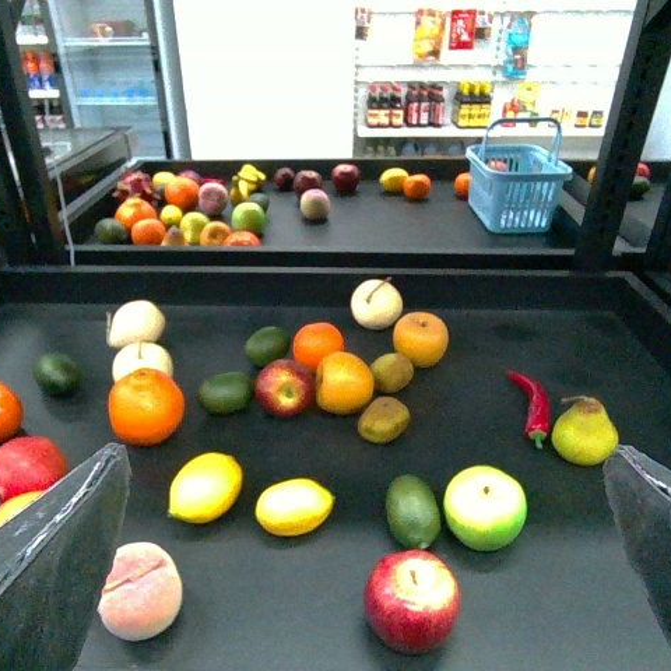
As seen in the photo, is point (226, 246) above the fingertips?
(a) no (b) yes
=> (b)
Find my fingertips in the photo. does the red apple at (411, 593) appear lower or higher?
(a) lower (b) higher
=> (a)
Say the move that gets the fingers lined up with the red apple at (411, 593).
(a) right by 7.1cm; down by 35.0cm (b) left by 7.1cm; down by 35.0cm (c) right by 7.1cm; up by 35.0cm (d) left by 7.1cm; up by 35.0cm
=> (a)
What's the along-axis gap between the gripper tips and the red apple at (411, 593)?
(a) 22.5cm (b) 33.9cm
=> (a)
